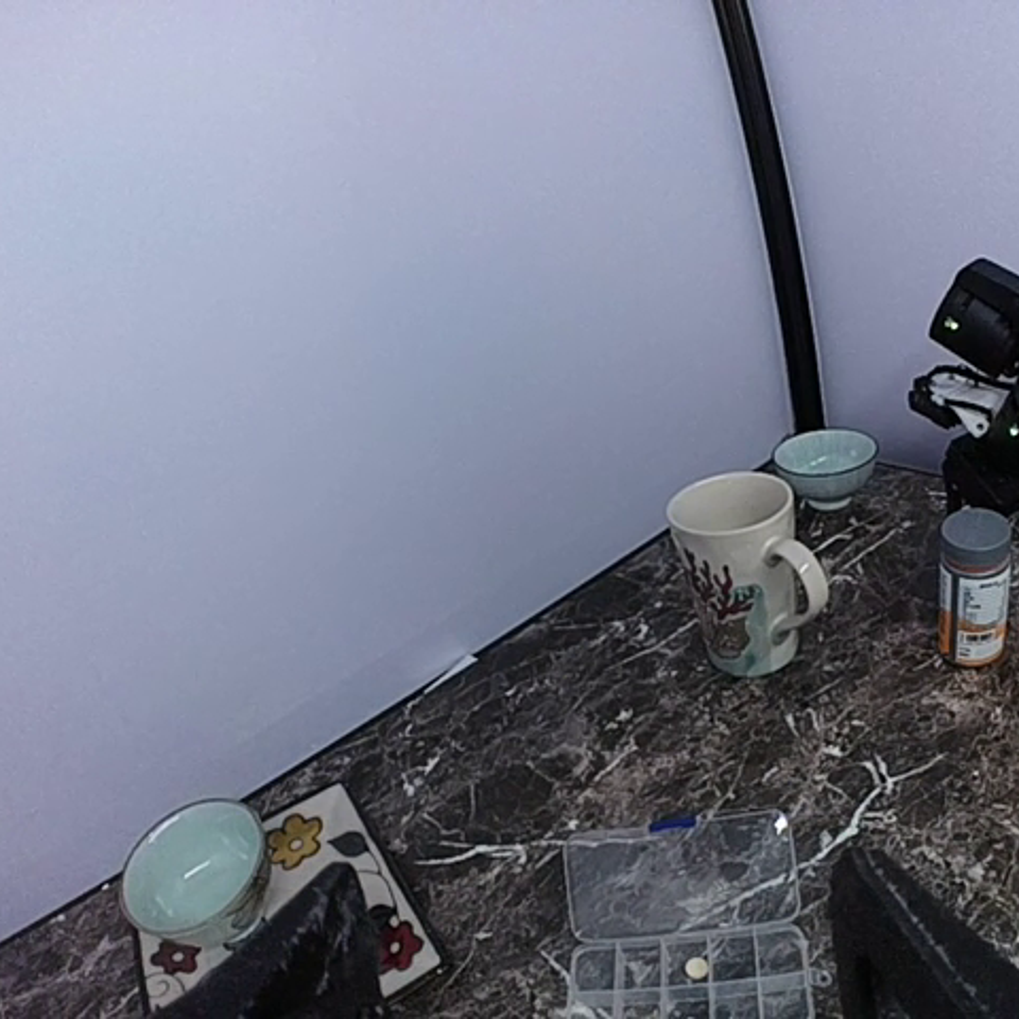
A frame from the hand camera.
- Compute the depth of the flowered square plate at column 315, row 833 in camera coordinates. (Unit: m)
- 0.482 metres
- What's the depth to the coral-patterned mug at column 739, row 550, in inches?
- 19.1 inches
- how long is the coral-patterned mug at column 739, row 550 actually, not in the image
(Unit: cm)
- 15.4 centimetres
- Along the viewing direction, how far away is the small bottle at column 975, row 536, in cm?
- 44.8 centimetres
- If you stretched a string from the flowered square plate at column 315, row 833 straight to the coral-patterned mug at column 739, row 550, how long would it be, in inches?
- 14.7 inches
